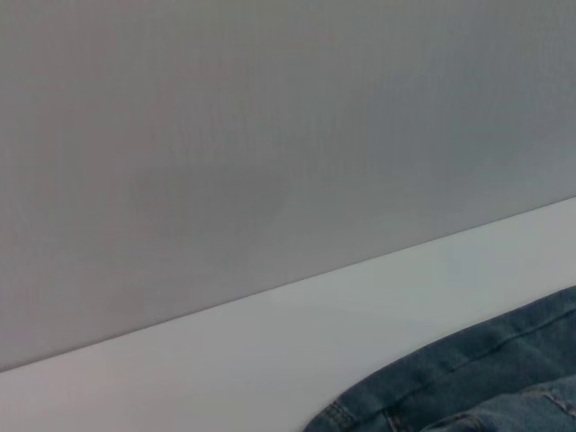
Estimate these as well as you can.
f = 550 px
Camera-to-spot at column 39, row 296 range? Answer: Roughly 14.3 inches
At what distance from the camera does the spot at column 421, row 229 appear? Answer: Roughly 18.1 inches
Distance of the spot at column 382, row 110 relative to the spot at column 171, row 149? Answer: Roughly 5.5 inches
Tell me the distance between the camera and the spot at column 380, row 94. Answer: Roughly 13.9 inches
